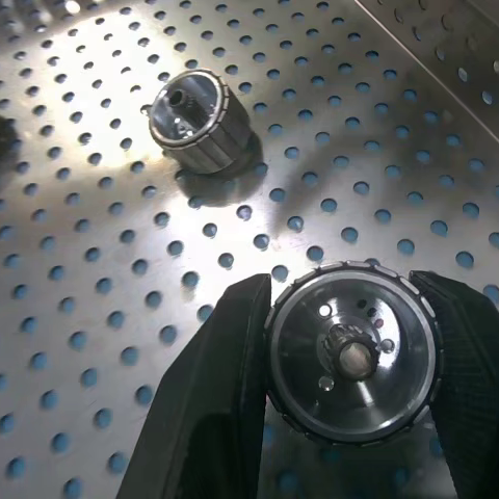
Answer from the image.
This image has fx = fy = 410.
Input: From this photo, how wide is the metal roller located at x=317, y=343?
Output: Best guess: 35 millimetres.
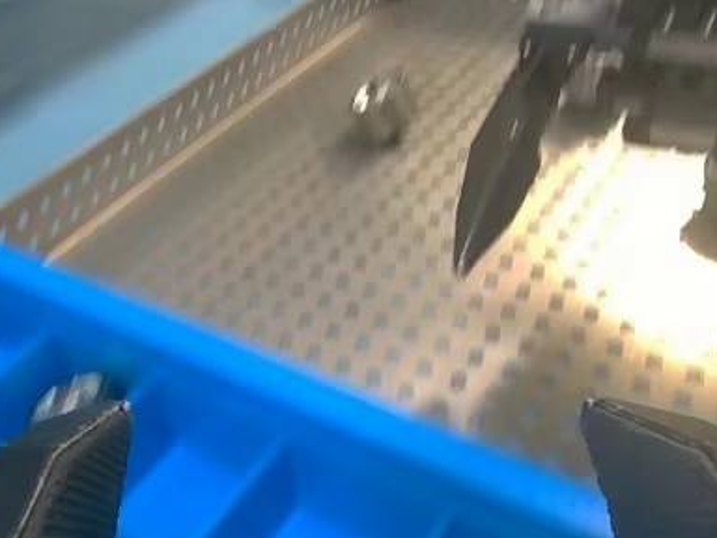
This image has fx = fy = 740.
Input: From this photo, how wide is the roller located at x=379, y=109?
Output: Best guess: 35 millimetres.
